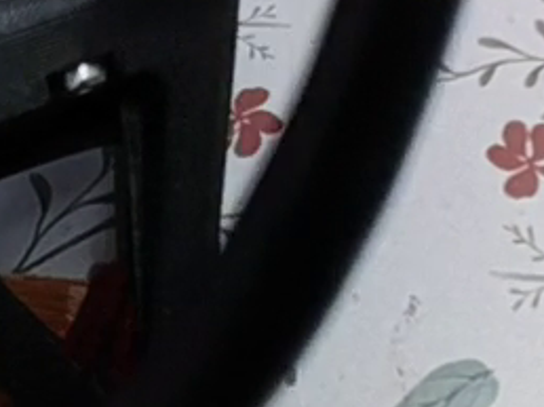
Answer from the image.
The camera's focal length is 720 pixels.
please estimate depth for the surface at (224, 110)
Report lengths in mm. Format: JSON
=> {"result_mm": 95}
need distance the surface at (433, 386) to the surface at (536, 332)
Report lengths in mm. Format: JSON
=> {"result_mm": 23}
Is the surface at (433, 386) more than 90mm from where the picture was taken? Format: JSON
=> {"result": true}
